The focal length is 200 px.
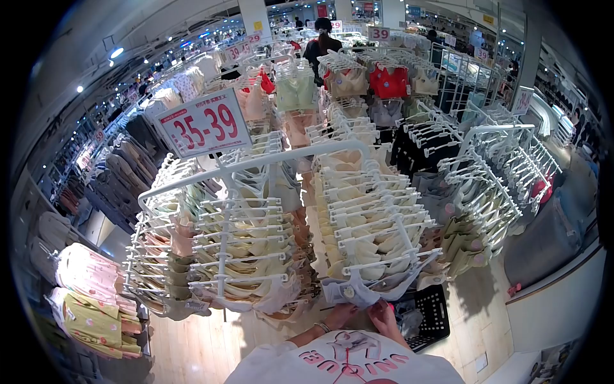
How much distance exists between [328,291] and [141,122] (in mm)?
3339

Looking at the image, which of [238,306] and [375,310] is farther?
[375,310]

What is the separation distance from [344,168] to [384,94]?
40.25 inches

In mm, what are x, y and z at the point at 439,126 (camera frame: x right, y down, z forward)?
(514, -289, 624)

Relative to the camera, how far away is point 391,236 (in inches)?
20.54

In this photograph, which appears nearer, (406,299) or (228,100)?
(228,100)

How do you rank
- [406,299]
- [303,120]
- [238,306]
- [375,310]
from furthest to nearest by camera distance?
[303,120] > [406,299] > [375,310] > [238,306]

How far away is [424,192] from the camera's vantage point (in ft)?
2.06

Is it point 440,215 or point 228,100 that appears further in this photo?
point 440,215

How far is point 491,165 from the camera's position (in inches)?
22.99

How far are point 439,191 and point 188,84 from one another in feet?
13.46

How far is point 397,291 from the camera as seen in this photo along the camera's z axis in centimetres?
47.7

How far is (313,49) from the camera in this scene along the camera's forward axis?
5.076 ft

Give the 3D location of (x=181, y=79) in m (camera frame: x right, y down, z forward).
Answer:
(-2.433, -2.237, 2.596)

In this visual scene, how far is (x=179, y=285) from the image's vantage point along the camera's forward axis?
0.52 meters

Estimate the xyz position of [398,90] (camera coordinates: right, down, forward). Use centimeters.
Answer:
(70.1, -86.4, 128.8)

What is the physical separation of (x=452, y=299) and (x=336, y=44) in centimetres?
254.5

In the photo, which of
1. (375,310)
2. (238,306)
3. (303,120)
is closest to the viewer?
(238,306)

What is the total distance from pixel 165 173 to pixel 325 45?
1.76 meters

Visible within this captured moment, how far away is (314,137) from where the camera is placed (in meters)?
0.75

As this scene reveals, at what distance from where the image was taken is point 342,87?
1.25m

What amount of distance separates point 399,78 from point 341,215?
1413 mm

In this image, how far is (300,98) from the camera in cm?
120.9
